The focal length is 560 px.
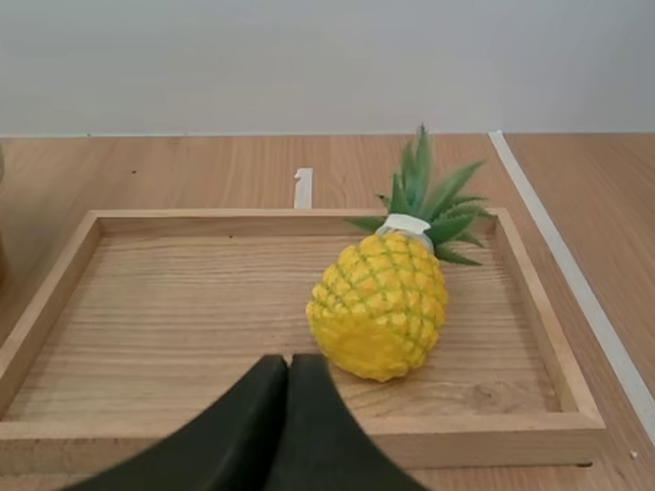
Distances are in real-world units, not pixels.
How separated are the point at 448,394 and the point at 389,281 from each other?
0.209 ft

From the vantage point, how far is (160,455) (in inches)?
2.84

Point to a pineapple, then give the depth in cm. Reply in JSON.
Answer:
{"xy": [384, 299], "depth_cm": 23.0}

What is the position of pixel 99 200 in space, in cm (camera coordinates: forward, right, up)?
(40.7, -16.3, 3.2)

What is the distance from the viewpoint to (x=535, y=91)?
1.505 ft

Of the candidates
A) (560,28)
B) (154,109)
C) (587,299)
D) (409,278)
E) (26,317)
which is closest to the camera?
(409,278)

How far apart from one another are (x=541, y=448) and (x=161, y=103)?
385 millimetres

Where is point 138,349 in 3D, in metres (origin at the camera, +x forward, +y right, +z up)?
(0.280, -0.092, -0.051)

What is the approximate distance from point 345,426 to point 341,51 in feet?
1.303

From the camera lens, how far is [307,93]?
0.461 meters

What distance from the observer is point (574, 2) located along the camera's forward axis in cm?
41.4

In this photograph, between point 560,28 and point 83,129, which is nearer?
point 560,28

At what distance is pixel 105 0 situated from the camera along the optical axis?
417 mm

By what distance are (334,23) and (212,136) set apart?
0.464 ft

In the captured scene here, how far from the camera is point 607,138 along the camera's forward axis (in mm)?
472

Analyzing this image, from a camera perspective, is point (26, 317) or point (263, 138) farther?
point (263, 138)

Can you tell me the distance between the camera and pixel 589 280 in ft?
1.064

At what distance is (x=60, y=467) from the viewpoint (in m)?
0.234
